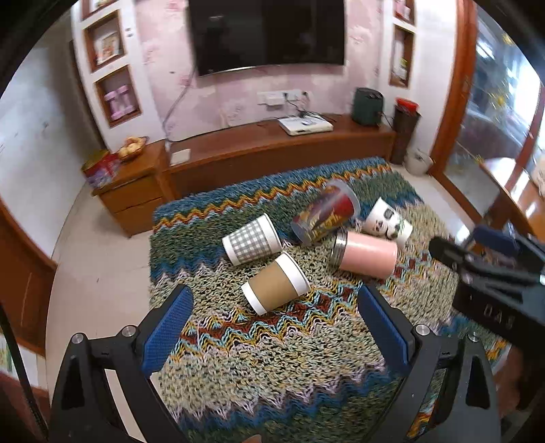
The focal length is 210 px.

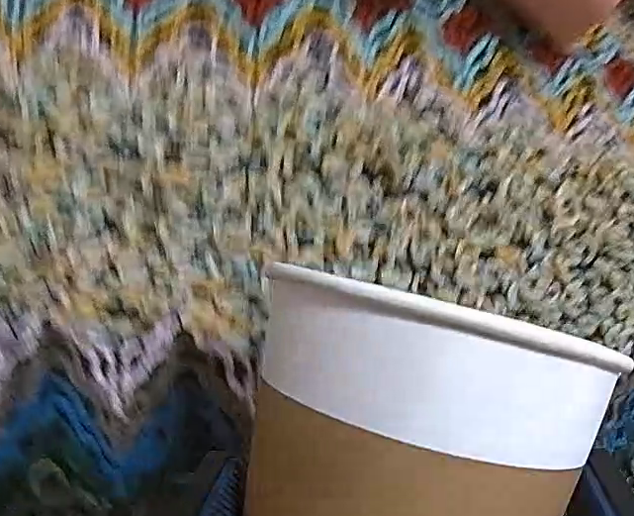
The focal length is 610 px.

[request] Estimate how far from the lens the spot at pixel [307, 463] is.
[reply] 0.085 metres
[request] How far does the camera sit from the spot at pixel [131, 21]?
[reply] 0.186 metres
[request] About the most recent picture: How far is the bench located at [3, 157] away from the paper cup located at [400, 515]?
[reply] 0.155 metres
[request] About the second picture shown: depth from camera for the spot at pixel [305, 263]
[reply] 0.183 metres
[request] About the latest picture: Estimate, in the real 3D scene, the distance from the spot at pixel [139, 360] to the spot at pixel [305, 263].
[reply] 0.056 metres
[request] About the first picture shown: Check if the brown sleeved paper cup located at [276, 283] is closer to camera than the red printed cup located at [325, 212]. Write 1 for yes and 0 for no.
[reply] 1
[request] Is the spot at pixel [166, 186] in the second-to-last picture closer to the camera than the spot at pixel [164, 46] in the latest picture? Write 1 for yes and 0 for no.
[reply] 0
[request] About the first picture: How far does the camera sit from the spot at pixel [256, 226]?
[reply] 0.333 metres
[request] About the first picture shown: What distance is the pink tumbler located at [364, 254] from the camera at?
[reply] 0.298 metres
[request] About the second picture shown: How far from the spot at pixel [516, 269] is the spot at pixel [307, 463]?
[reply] 0.137 metres
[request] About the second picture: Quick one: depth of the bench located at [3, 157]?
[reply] 0.168 metres
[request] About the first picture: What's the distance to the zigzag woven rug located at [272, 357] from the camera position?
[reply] 0.260 metres
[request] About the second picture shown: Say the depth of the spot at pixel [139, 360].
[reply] 0.167 metres
